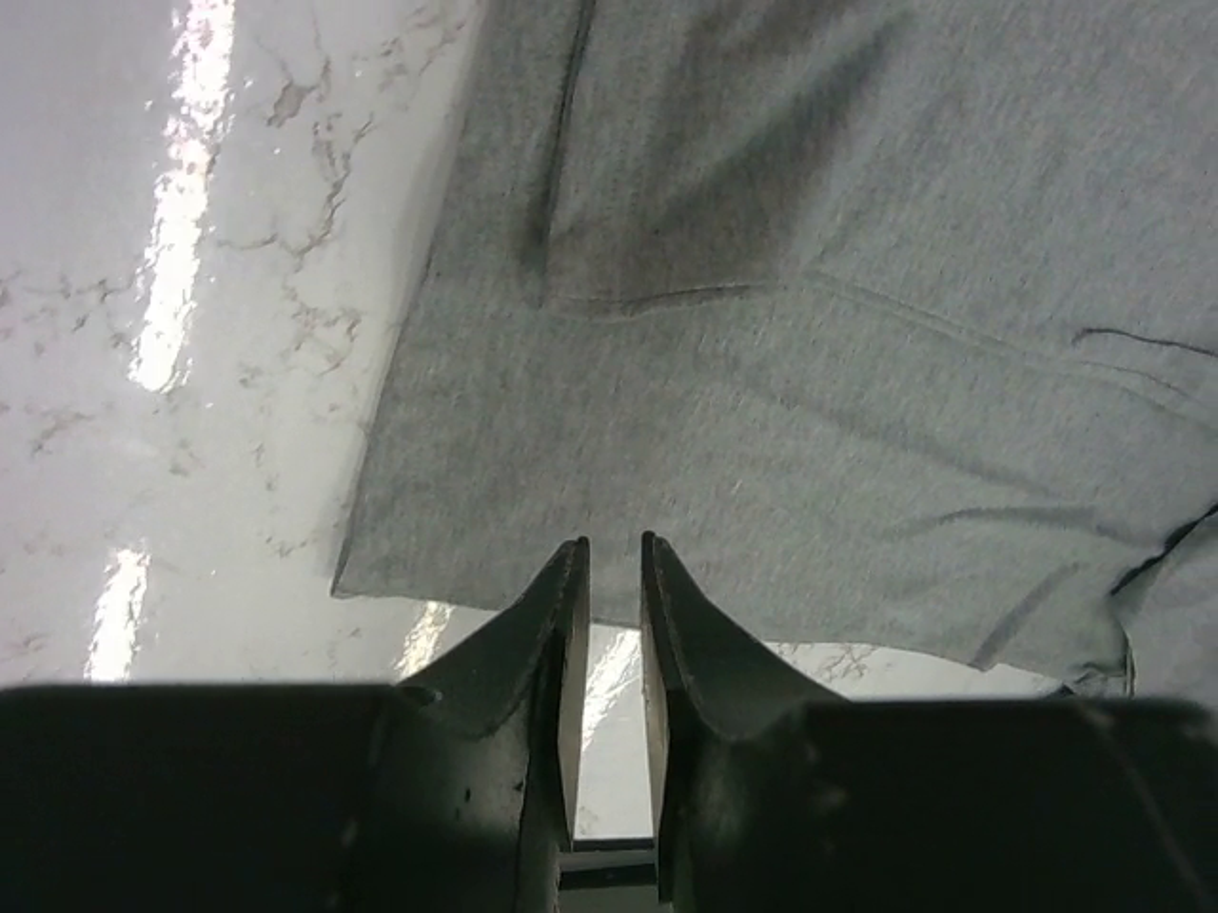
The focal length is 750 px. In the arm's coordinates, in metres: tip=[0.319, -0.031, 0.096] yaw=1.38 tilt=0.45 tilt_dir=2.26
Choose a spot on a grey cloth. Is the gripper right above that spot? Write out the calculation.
Grey cloth: pixel (823, 293)
Spot straight below the gripper: (529, 382)
Gap right in the picture ≈ 0.094 m
Gap up in the picture ≈ 0.018 m
Picture right, in the arm's axes = (cos(yaw), sin(yaw)) = (cos(1.38), sin(1.38)) = (0.190, 0.982)
Picture up, in the arm's axes = (-sin(yaw), cos(yaw)) = (-0.982, 0.190)
Move = gap right × picture right + gap up × picture up = 0.094 × (0.190, 0.982) + 0.018 × (-0.982, 0.190) = (0.000, 0.096) m
Target = tip + move = (0.319, -0.031) + (0.000, 0.096) = (0.319, 0.065) m
Distance to move = √(0.000² + 0.096²) = 0.096 m
Lined up (within 0.02 m)? 0.096 ≥ 0.02, so no
